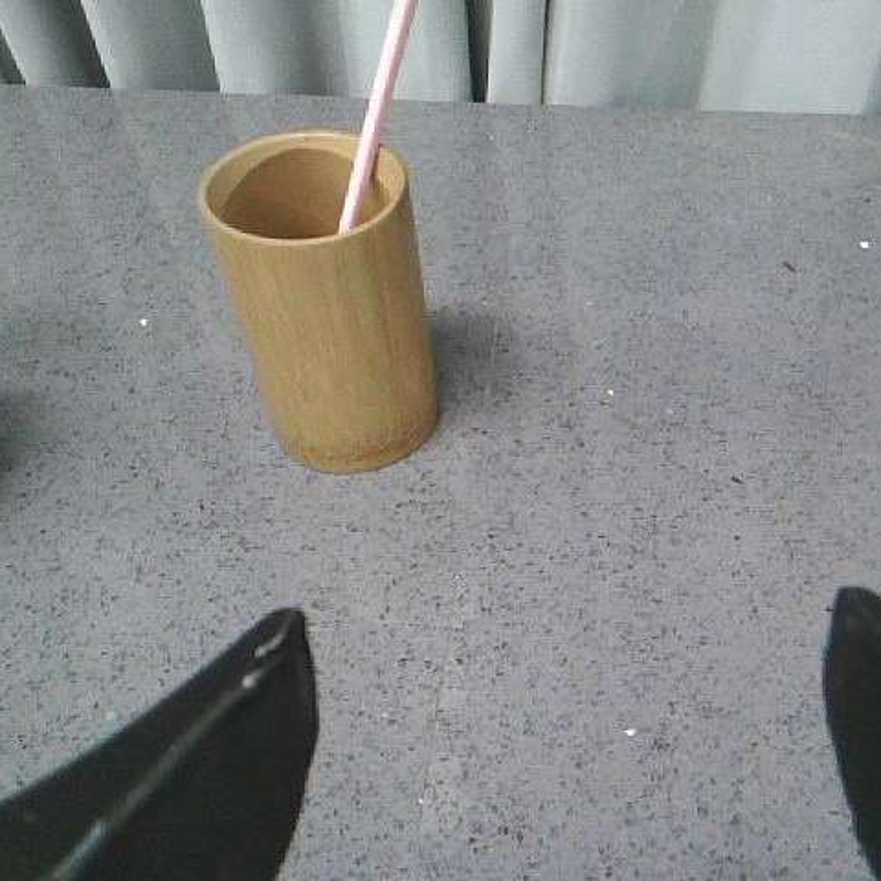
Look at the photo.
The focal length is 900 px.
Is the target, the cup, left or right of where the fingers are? Left
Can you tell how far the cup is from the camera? ~13.4 in
